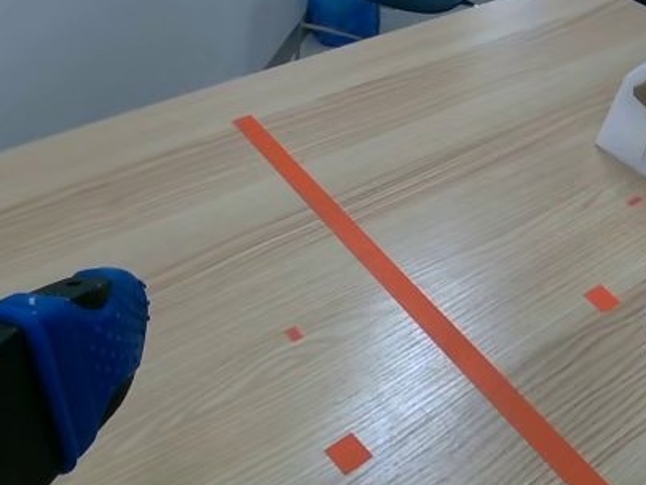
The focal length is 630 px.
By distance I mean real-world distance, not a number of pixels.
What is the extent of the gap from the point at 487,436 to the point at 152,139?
0.37 metres

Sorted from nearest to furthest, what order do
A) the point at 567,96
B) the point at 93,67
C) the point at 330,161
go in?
the point at 330,161, the point at 567,96, the point at 93,67

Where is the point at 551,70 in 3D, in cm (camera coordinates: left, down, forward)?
(-23.6, -17.8, 64.6)

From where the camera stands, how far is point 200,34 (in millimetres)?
1394

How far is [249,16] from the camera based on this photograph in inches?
62.80

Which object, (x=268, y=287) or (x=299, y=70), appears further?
(x=299, y=70)

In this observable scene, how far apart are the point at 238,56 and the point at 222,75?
77 mm

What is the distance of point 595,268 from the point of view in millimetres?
453

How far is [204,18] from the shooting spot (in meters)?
1.39

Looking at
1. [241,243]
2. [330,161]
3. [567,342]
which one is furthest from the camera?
[330,161]

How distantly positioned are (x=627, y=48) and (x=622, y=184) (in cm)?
24.5

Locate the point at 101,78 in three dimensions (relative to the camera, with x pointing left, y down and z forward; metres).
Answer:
(0.393, -0.290, 1.144)

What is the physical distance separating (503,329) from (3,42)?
0.83 meters

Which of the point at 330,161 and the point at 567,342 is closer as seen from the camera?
the point at 567,342

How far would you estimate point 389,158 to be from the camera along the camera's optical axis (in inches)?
21.32

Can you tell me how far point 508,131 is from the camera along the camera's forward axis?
57.3 centimetres

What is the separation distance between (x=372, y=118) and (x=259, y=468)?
34.7 centimetres

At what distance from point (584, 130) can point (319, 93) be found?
0.824 feet

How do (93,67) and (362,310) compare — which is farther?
(93,67)

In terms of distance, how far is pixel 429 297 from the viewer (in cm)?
43.2

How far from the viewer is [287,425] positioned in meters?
0.36

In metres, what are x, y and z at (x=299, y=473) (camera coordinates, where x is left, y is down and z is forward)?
(0.013, 0.128, 0.342)

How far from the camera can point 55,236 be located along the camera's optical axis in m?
0.47
